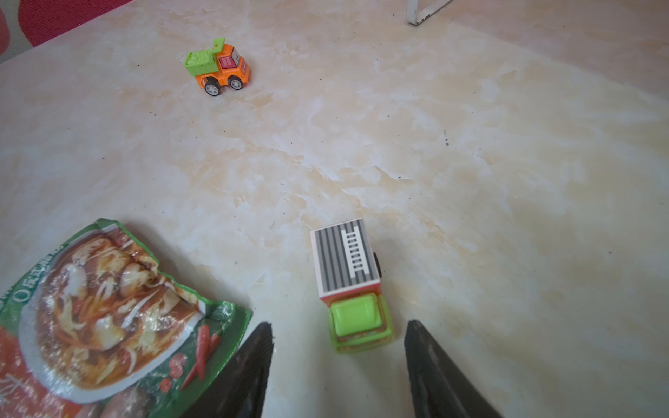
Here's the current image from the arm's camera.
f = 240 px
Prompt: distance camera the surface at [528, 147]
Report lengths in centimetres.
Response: ~15.2 centimetres.

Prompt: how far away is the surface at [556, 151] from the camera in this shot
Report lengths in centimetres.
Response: ~14.7 centimetres.

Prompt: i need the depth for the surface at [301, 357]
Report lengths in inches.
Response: ~4.8 inches.

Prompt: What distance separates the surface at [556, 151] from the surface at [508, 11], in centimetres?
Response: ~15.9 centimetres.

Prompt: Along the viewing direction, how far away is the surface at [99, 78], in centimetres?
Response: ~27.6 centimetres.

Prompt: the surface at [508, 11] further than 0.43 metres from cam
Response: No.

